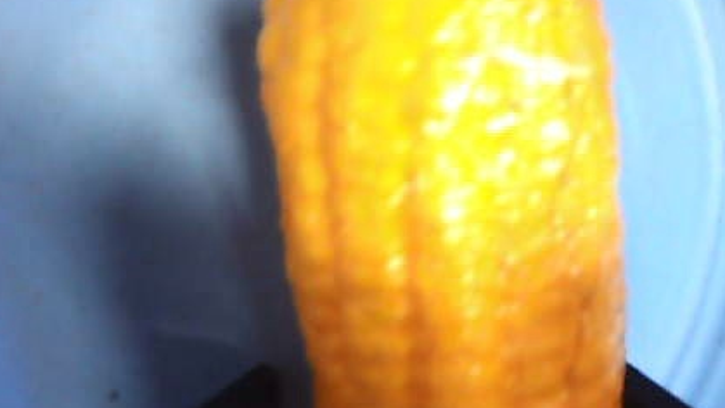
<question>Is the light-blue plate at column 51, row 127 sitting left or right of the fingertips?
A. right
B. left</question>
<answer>B</answer>
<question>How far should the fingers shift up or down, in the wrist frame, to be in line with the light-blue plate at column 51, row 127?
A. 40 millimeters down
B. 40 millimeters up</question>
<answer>B</answer>
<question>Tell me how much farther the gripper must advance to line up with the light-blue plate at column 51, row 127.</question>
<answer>6 millimeters</answer>
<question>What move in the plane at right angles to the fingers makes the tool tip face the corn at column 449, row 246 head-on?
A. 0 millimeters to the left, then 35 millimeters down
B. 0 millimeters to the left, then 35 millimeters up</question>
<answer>B</answer>
